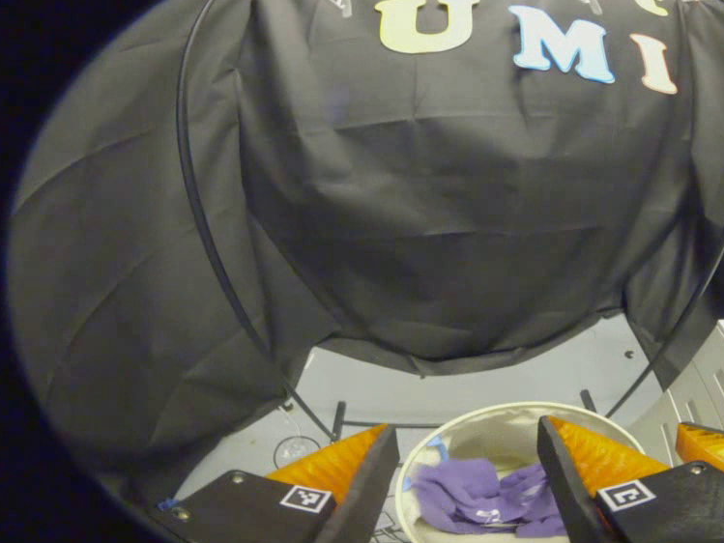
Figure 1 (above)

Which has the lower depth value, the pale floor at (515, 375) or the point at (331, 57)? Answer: point at (331, 57)
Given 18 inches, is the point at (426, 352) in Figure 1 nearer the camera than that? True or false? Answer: False.
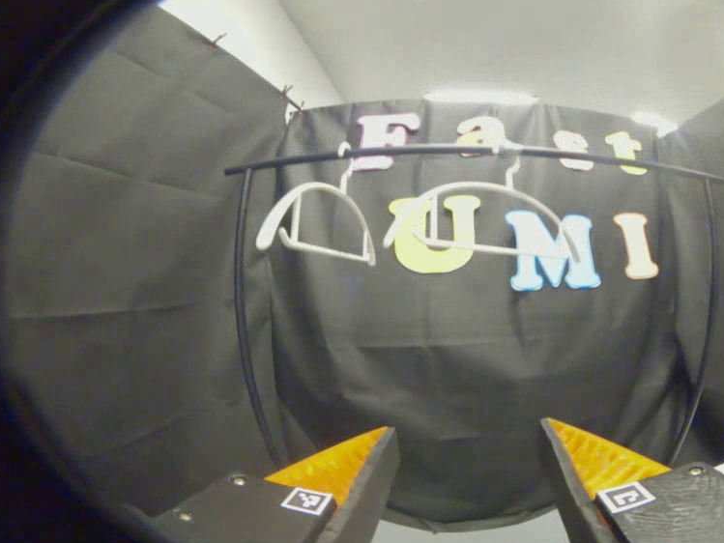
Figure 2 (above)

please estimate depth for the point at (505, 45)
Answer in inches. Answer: 63.3
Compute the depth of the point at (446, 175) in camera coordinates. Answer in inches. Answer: 42.7
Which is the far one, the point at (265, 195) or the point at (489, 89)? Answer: point at (489, 89)
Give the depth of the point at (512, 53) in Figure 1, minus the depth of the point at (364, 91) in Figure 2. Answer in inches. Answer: -83.6
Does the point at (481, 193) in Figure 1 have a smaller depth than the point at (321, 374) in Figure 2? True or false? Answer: True.
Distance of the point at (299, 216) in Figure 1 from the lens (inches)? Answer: 38.0
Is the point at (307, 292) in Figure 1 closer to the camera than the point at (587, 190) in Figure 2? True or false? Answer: False.
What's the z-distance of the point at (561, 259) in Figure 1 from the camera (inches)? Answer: 30.8
